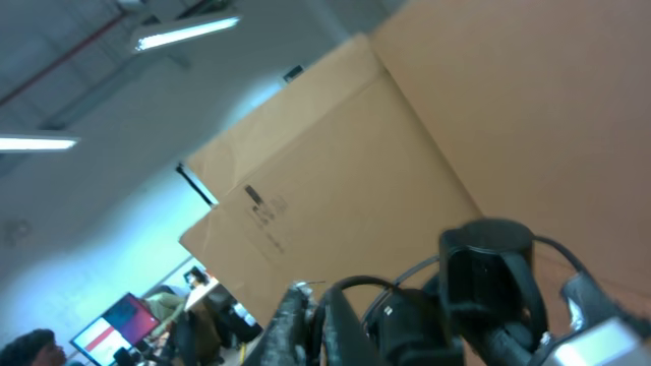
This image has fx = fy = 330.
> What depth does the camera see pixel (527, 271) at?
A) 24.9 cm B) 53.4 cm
A) 24.9 cm
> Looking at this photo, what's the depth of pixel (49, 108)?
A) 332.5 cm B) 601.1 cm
A) 332.5 cm
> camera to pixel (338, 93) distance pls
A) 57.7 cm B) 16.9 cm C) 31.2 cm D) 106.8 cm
D) 106.8 cm
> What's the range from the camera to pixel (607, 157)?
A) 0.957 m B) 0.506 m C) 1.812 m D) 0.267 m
B) 0.506 m
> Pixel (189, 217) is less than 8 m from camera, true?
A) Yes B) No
A) Yes
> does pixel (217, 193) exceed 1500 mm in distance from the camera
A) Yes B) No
B) No
